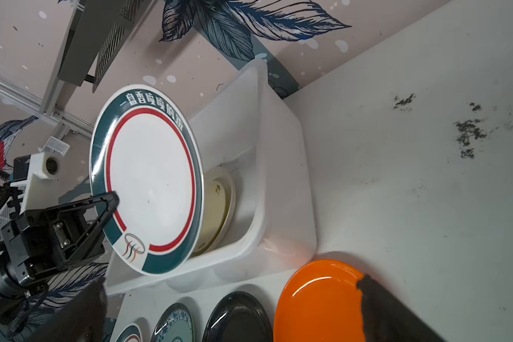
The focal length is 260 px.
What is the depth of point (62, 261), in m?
0.273
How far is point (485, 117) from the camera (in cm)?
27.9
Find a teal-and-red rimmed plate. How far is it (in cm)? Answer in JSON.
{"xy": [145, 155], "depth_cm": 27.2}
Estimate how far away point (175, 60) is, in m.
0.595
